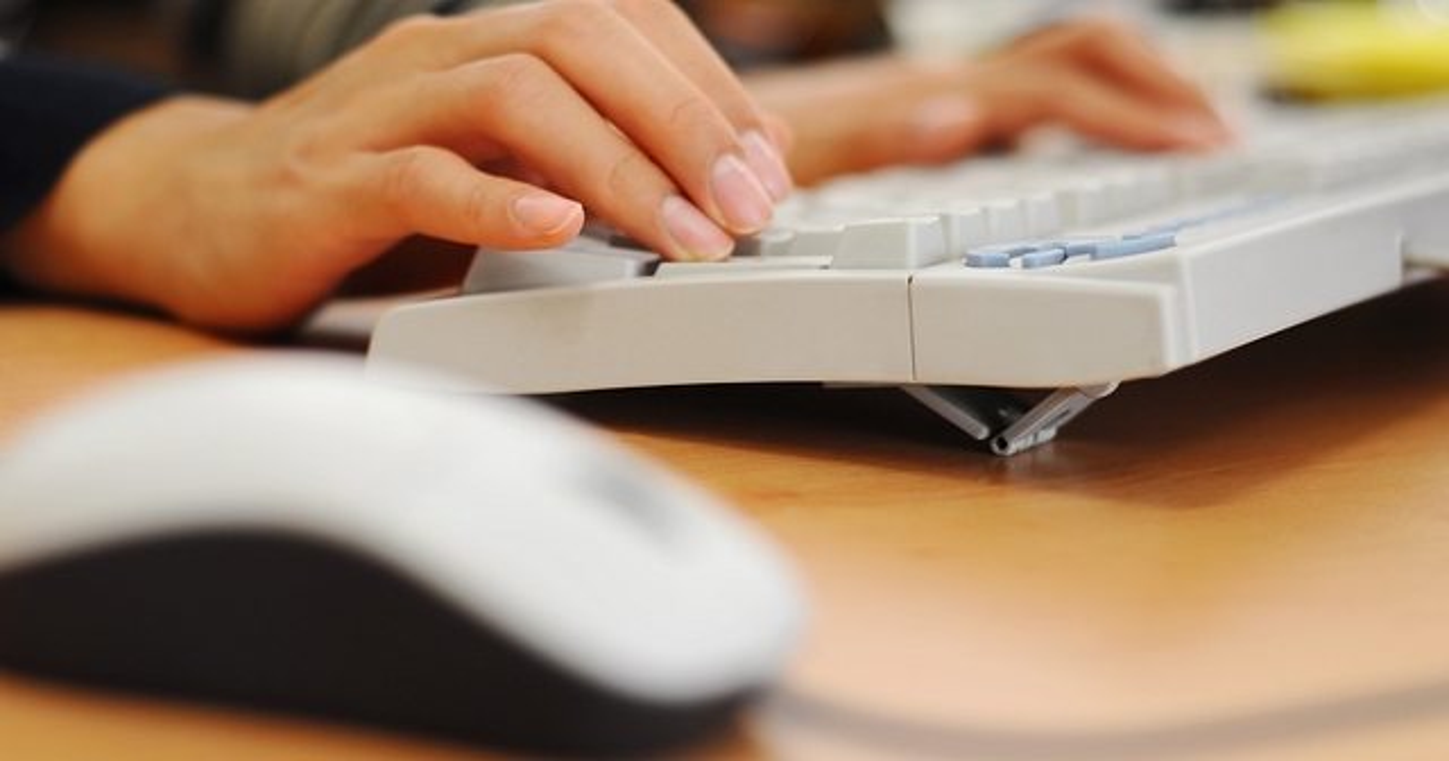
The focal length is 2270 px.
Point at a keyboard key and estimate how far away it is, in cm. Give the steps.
Position in the image: (890, 245)
Edge pixels: (836, 250), (945, 238)
Size in pixels = √((945 - 836)² + (250 - 238)²) = 110 px
Real size ≈ 1.8 cm
Depth = focal length × real size / size in pixels = 2270 × 1.8 / 110 = 37.1 cm
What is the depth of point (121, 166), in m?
0.50
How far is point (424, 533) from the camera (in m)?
0.27
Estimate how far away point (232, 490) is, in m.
0.28
